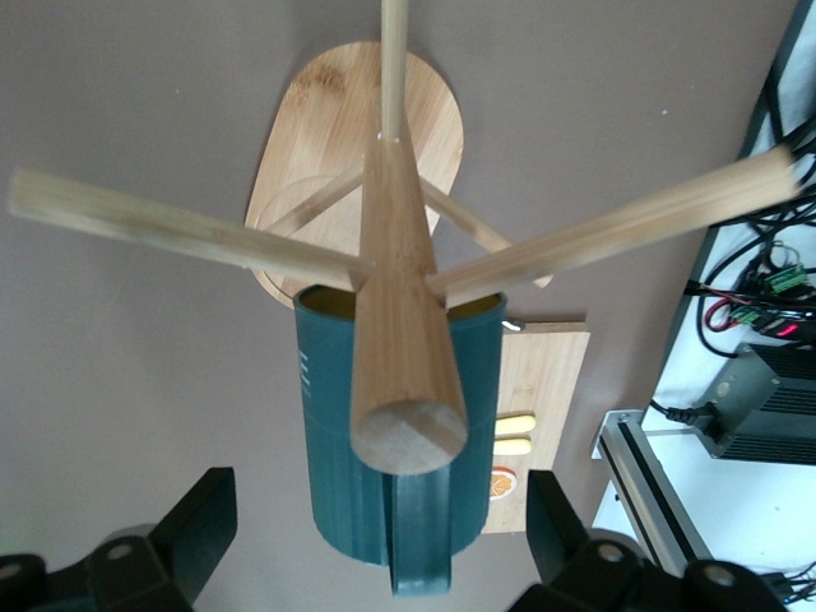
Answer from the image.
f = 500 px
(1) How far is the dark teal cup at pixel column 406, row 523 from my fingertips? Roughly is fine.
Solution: 1 inch.
